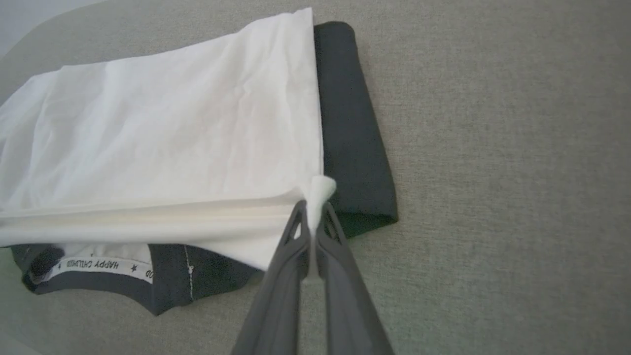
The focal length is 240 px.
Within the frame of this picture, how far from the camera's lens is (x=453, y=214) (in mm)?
137

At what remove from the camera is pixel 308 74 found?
0.17 metres

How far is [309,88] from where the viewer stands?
0.16 meters

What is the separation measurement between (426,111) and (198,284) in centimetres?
17.9

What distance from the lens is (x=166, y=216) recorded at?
14.8 centimetres

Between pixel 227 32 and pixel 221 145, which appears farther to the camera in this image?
pixel 227 32

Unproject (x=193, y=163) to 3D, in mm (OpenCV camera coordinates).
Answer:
(-78, -9, 160)

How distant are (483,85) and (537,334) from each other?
149 mm

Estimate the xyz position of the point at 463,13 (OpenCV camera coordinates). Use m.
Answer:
(0.127, -0.137, 0.198)

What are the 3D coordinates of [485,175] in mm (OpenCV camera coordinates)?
(102, -1, 141)

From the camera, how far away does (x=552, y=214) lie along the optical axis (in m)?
0.13

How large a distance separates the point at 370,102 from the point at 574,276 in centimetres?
14.5

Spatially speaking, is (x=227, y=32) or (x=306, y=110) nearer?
(x=306, y=110)

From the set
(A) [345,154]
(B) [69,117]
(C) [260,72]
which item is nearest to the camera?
(A) [345,154]

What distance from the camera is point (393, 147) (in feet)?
0.52

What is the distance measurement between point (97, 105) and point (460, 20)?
313 mm

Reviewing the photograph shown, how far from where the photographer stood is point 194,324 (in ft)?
0.50

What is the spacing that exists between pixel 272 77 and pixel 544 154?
0.583 ft

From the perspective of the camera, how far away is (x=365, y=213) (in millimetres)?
137

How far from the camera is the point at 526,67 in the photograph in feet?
0.54

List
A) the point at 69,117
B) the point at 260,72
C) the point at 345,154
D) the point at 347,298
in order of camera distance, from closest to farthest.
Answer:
the point at 347,298 < the point at 345,154 < the point at 260,72 < the point at 69,117

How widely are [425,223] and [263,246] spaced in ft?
0.30
